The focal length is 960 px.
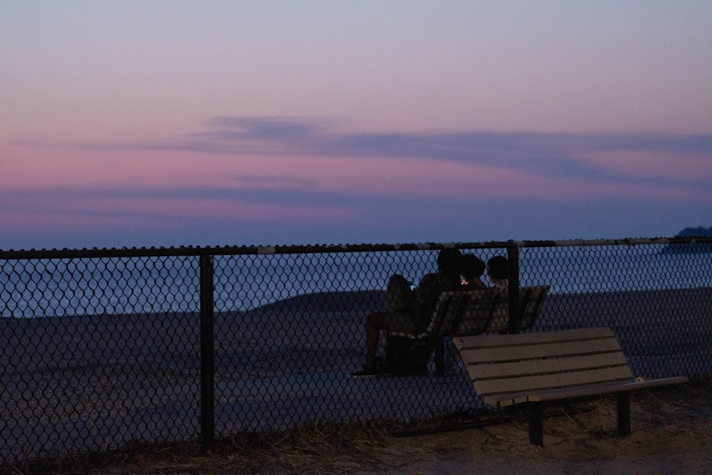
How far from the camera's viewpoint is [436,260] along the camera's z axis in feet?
31.1

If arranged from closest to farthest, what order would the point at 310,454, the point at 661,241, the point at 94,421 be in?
1. the point at 310,454
2. the point at 94,421
3. the point at 661,241

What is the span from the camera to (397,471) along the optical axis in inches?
249

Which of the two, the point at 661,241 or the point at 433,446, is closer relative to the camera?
the point at 433,446

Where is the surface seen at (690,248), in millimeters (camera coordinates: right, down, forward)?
(3700, 126, 10586)

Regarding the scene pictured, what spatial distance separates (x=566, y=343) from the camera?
7.41 meters

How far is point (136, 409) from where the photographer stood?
8.30 meters

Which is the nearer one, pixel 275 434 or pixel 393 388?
pixel 275 434

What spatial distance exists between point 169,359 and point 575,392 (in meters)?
6.90

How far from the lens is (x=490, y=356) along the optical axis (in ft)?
22.7

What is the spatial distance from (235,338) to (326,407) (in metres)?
7.05

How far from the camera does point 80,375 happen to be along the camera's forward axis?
36.2 feet

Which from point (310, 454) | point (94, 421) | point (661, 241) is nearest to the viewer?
point (310, 454)

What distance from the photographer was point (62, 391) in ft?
31.9

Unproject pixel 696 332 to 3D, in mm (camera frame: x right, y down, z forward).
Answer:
(5646, 1569, 15883)

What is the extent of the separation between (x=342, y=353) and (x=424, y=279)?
393 centimetres

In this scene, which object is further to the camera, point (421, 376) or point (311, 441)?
point (421, 376)

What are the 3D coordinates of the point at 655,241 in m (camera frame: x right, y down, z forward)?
(2.92, 0.04, 9.35)

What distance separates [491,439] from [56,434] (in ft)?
11.3

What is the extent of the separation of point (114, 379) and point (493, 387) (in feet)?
17.7

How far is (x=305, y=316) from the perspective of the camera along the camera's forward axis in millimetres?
21719

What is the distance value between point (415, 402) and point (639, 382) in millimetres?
2378

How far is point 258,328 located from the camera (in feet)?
59.2
